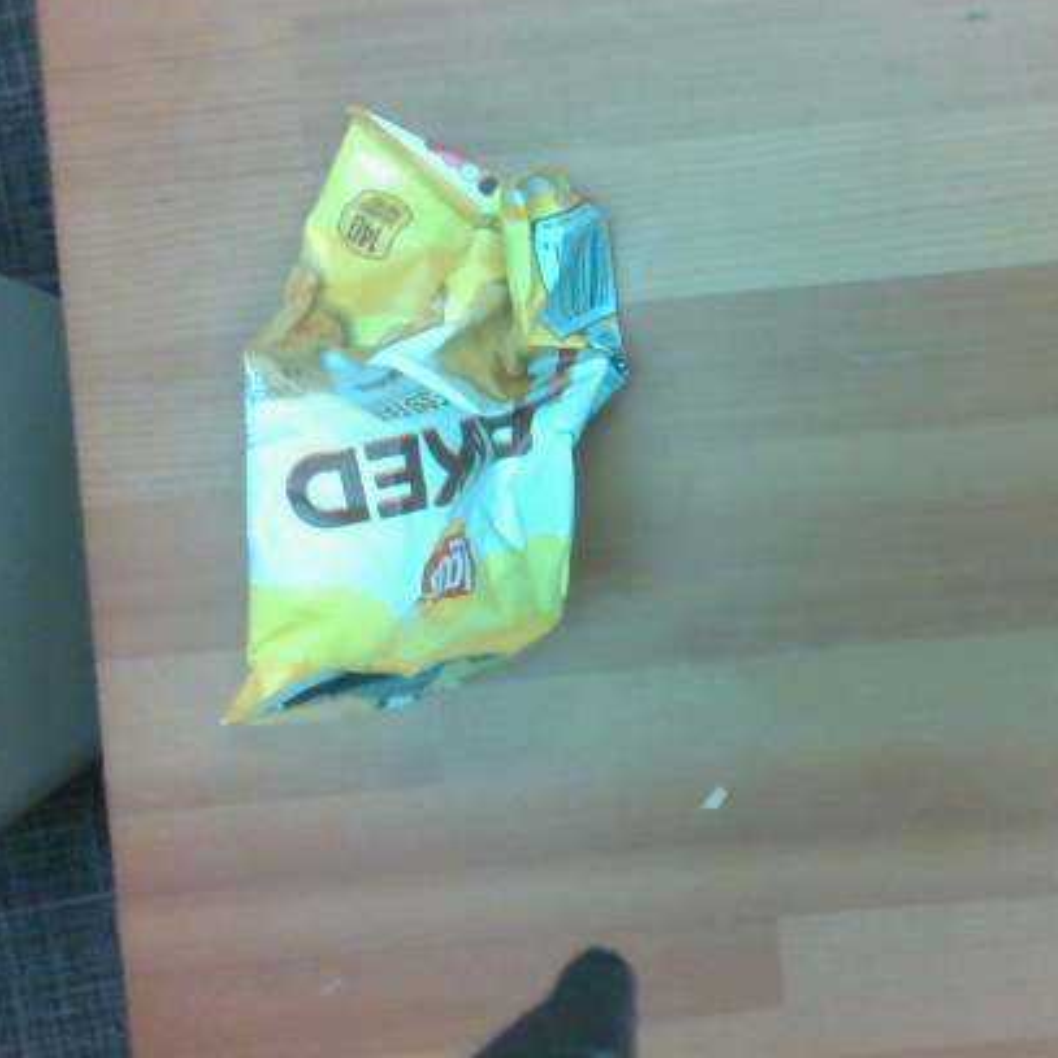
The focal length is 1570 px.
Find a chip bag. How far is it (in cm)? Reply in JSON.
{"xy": [438, 357], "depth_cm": 39.7}
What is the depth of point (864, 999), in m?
0.433
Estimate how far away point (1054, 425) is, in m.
0.429
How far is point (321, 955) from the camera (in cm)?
43.6
